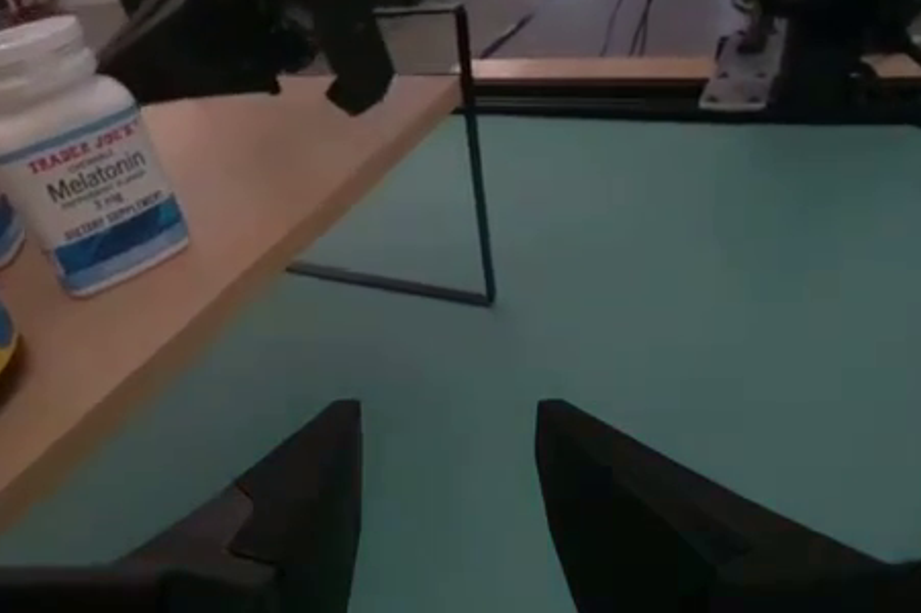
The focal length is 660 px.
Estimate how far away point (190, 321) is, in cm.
22.3
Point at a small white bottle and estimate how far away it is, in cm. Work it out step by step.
Position in the image: (64, 137)
Edge pixels: (0, 184), (140, 114)
Size in pixels = √((140 - 0)² + (184 - 114)²) = 157 px
Actual size ≈ 5.1 cm
Depth = focal length · actual size / size in pixels = 660 · 5.1 / 157 = 21.4 cm
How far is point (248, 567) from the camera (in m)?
0.057
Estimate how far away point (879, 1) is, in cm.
46.5
